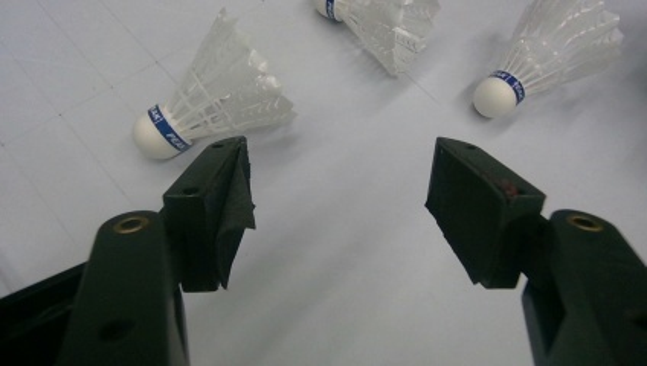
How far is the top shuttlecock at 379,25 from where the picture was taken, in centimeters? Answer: 19.1 cm.
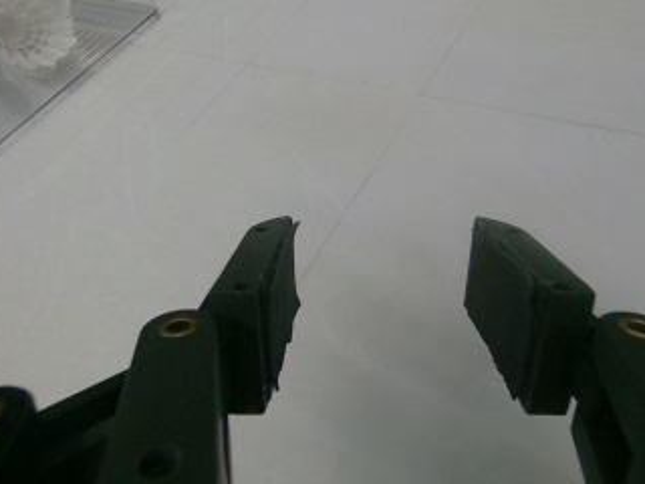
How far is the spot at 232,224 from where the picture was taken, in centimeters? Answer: 20.8 cm.
